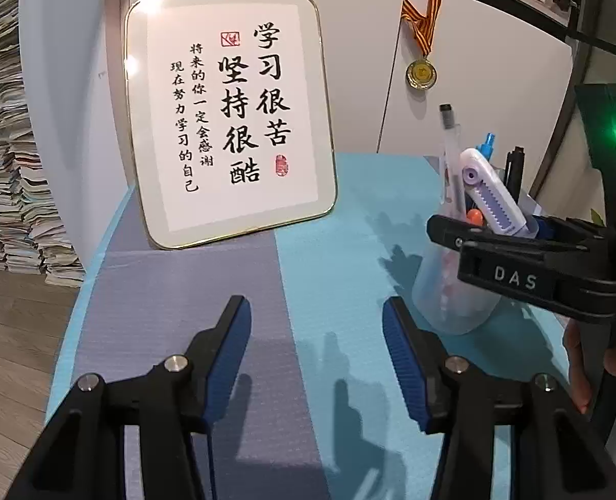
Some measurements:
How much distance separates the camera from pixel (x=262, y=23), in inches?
9.3 in

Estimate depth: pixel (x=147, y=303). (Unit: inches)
8.7 in

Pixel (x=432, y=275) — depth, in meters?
0.213 m

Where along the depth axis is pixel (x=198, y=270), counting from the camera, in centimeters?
25.4 cm

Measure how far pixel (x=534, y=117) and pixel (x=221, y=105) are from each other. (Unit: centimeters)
79.0 cm

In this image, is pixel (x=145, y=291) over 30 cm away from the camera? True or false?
False

